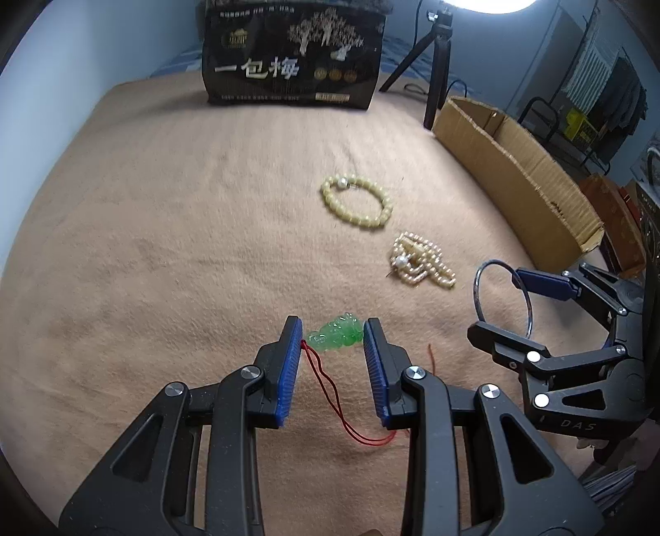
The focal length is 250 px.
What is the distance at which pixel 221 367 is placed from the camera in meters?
0.134

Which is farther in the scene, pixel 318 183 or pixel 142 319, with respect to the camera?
pixel 318 183

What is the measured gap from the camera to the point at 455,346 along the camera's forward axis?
16.1 centimetres

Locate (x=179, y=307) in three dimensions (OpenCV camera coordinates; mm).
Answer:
(-101, 31, 146)

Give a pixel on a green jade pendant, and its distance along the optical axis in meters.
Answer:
(336, 333), 0.114 meters

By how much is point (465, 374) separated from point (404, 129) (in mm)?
303

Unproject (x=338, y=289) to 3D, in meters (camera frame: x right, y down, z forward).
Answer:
(0.005, 0.019, 0.171)

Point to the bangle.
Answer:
(481, 276)

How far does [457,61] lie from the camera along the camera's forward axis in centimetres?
120.9

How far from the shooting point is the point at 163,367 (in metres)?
0.124

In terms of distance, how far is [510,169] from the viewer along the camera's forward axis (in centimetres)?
20.7

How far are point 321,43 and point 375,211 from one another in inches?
9.64

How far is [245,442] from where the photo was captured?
0.048m

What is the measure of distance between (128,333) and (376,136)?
319 millimetres

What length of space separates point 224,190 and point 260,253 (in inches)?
2.90

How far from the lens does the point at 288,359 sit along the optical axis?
8.9 centimetres

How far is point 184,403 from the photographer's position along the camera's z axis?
0.197ft

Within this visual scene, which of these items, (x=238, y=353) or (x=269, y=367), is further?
(x=238, y=353)
